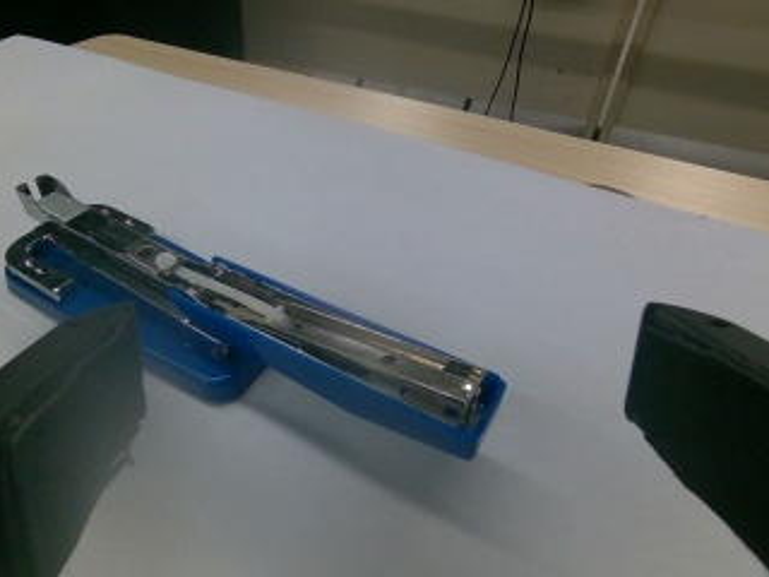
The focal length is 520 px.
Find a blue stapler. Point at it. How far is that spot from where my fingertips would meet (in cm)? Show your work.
Where the fingertips would meet: at (377, 318), depth ≈ 11.2 cm
Blue stapler: at (229, 323), depth ≈ 17.2 cm
Ahead = object depth - fingertip depth = 17.2 - 11.2 = 6.0 cm
Right of the fingertips ≈ -4.4 cm
Down from the fingertips ≈ 0.5 cm
Distance = √(ahead² + right² + down²) = √(6.0² + (-4.4)² + 0.5²) = 7.5 cm
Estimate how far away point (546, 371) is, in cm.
19.4
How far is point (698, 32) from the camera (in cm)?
109.6
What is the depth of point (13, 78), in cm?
42.2
